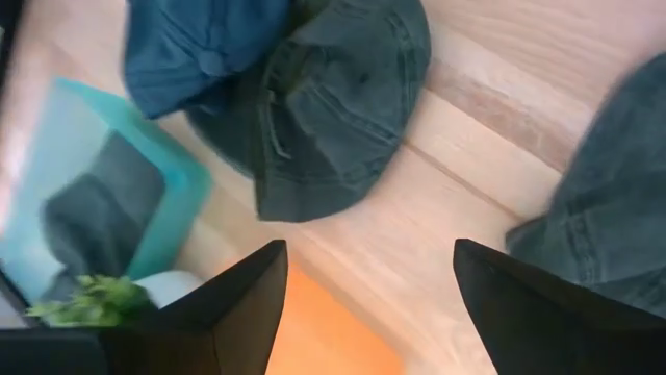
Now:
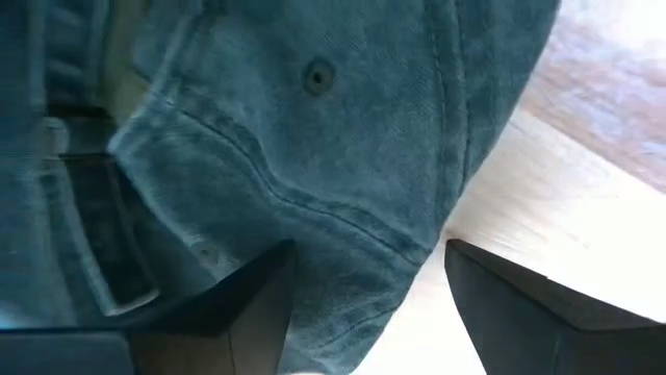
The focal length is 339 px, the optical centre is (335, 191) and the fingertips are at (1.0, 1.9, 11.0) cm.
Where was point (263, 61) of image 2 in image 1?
[346, 75]
